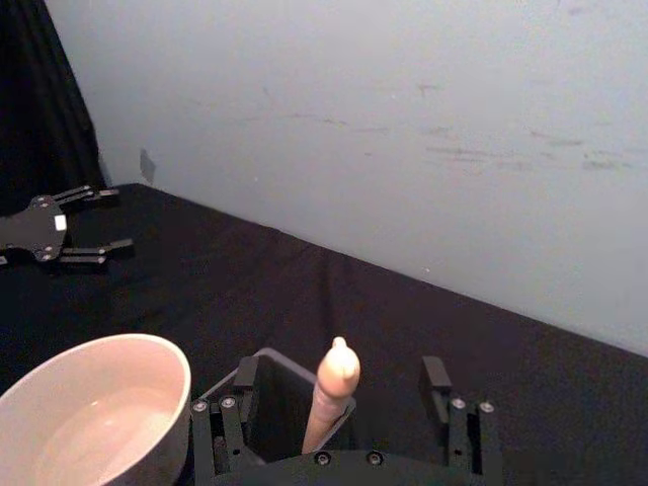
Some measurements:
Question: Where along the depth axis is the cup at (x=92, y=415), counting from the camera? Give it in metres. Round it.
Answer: 0.31 metres

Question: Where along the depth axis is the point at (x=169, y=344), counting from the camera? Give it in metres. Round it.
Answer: 0.30 metres

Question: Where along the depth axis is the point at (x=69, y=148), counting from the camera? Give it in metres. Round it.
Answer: 0.88 metres

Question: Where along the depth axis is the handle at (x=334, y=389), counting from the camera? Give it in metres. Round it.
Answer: 0.16 metres

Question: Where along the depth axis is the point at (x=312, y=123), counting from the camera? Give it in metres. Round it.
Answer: 0.49 metres

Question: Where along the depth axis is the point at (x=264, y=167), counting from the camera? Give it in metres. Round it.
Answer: 0.58 metres

